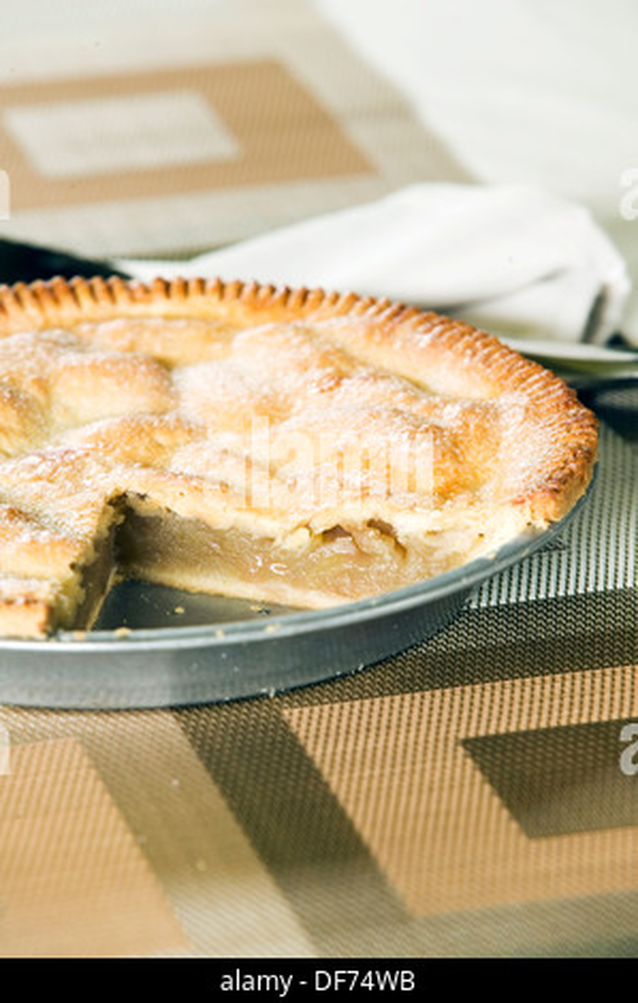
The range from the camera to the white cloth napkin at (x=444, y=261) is 0.653 m.
